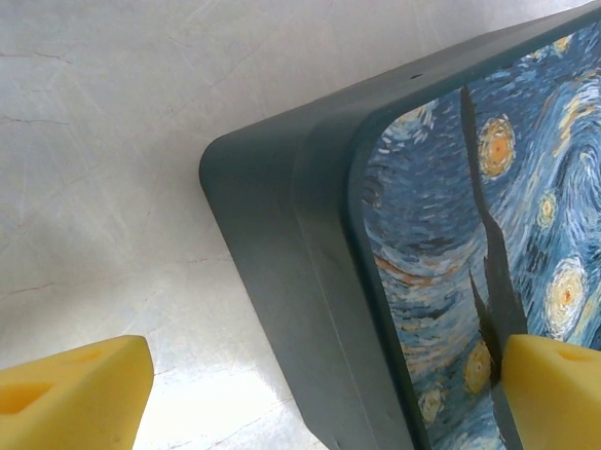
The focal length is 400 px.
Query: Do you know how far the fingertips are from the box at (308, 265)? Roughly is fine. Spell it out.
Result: twenty-seven millimetres
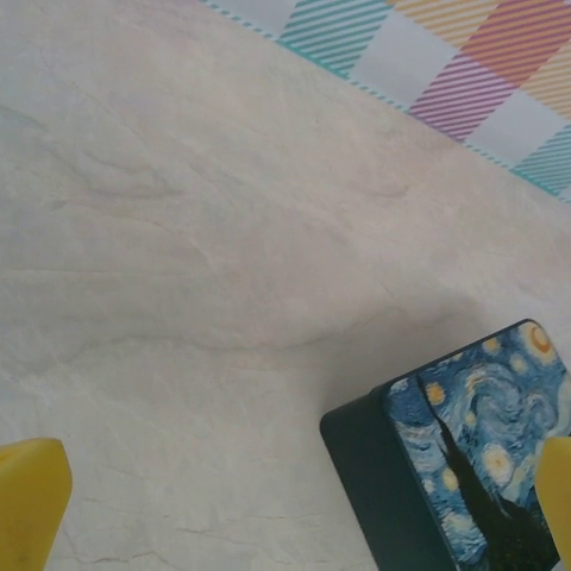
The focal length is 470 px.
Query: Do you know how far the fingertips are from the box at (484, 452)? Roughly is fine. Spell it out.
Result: two hundred sixteen millimetres
